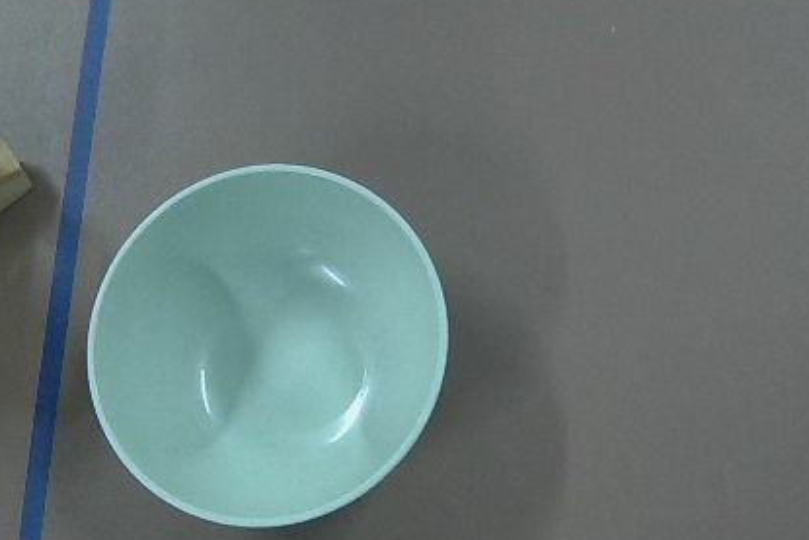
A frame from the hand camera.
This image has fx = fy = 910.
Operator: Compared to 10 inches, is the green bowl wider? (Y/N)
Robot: N
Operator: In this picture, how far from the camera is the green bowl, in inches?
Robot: 15 inches
